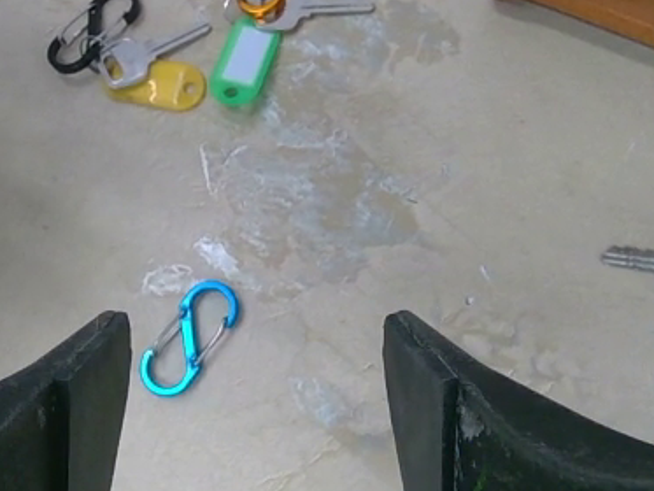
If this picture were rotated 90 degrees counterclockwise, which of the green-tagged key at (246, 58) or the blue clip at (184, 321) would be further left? the green-tagged key
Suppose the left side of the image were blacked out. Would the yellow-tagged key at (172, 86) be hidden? yes
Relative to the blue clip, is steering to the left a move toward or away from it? toward
